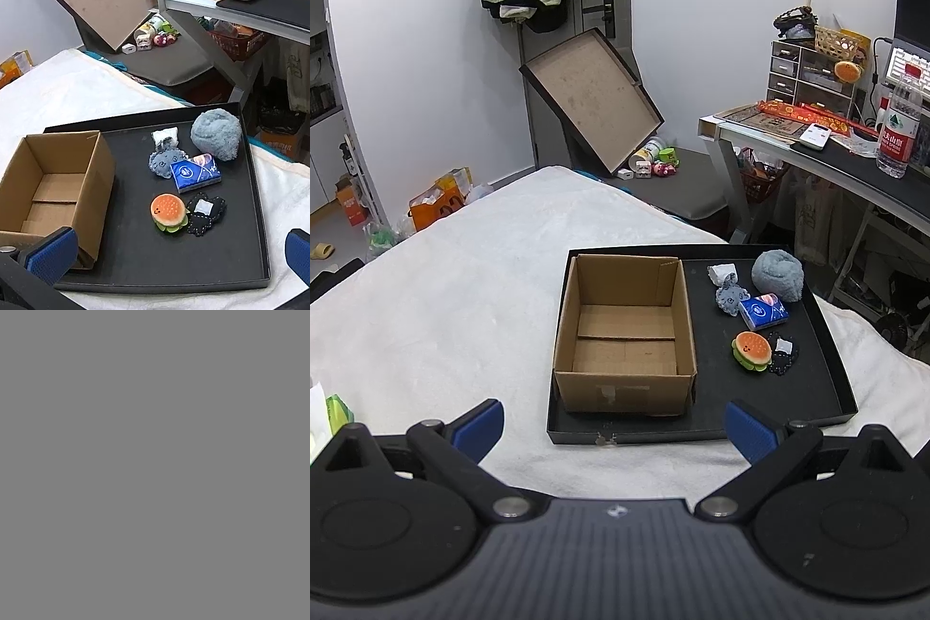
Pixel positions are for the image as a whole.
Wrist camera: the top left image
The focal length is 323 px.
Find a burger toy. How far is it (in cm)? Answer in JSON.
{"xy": [170, 213], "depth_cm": 45.0}
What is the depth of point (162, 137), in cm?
56.0
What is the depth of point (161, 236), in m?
0.458
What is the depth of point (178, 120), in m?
0.620
